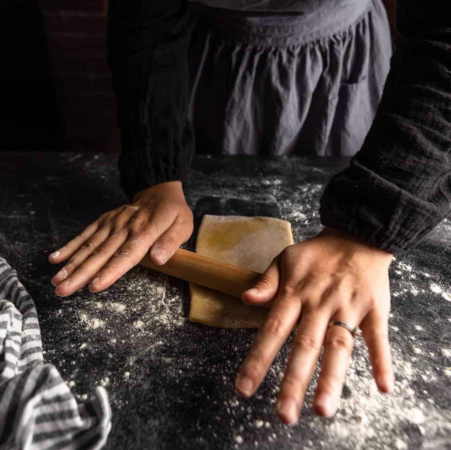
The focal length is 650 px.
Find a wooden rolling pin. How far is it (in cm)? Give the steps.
Pixel: (207, 272)
Endpoints: (143, 258), (255, 283)
Span in the image = sqrt((255 - 143)**2 + (283 - 258)**2) = 115 px
Physical span ~ 12.5 cm
Depth = focal length * physical span / span in the image = 650 * 12.5 / 115 = 70.7 cm
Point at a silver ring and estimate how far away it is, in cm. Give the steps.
Pixel: (347, 327)
Endpoints: (330, 321), (361, 333)
Span in the image = sqrt((361 - 330)**2 + (333 - 321)**2) = 33 px
Physical span ~ 3.1 cm
Depth = focal length * physical span / span in the image = 650 * 3.1 / 33 = 61.1 cm
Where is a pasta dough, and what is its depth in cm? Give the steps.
Pixel: (241, 253)
Endpoints: (212, 325), (254, 217)
Span in the image = sqrt((254 - 212)**2 + (325 - 217)**2) = 116 px
Physical span ~ 13.7 cm
Depth = focal length * physical span / span in the image = 650 * 13.7 / 116 = 76.8 cm
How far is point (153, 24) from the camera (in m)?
0.836
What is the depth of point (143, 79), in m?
0.834
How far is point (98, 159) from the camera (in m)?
1.008
